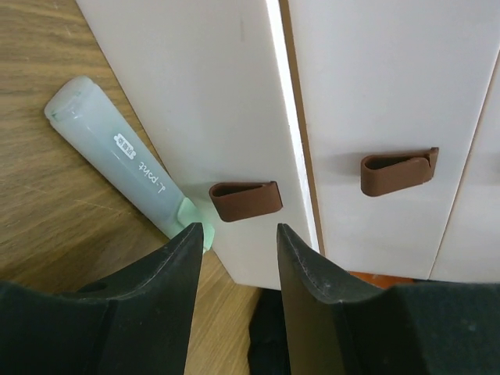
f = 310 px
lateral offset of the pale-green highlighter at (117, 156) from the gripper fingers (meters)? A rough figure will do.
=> 0.05 m left.
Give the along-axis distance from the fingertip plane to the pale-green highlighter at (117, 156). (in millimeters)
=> 8 mm.
